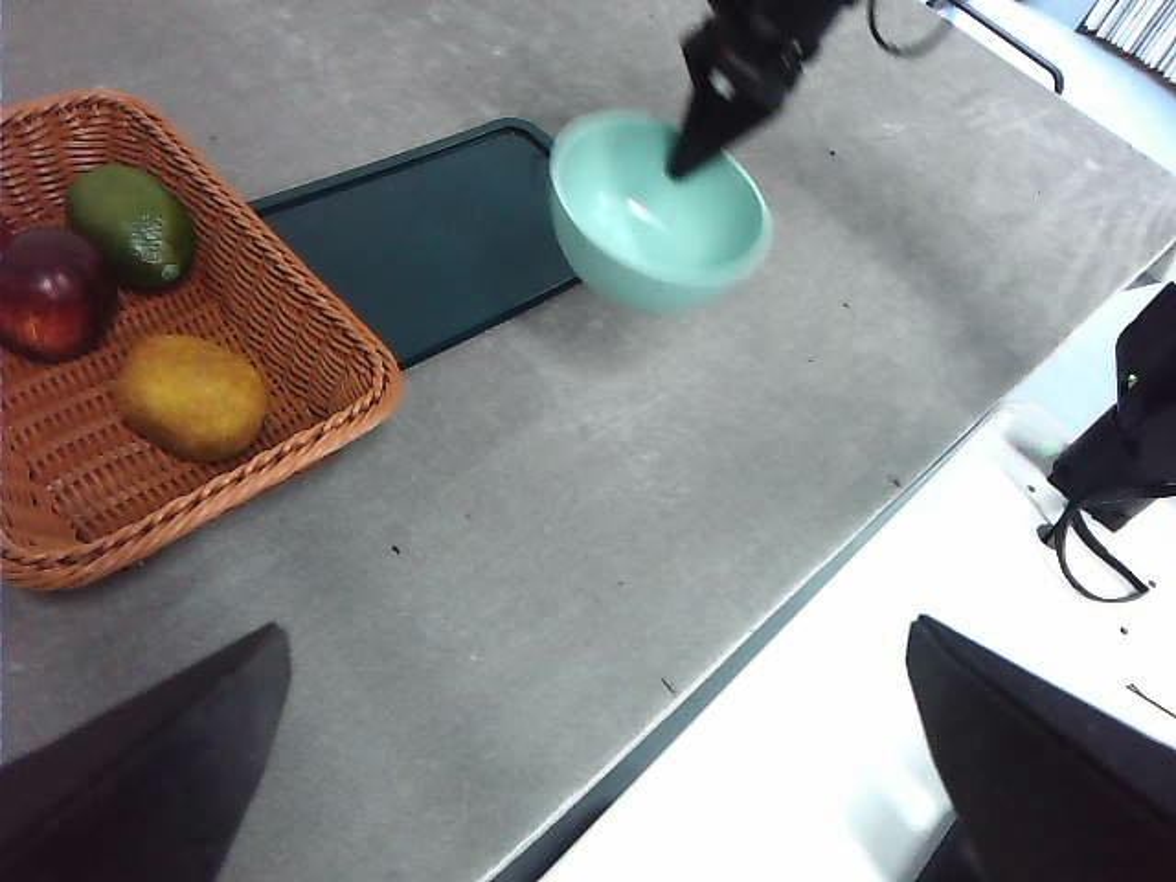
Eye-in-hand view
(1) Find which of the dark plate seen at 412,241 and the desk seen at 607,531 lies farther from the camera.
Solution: dark plate
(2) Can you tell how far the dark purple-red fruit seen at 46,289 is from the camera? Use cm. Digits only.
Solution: 41.0
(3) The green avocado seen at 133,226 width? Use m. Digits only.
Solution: 0.049
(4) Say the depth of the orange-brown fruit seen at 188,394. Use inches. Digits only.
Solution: 15.8
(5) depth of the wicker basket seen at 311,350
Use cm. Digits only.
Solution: 45.2
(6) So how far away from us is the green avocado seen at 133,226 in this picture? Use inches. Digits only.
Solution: 17.6
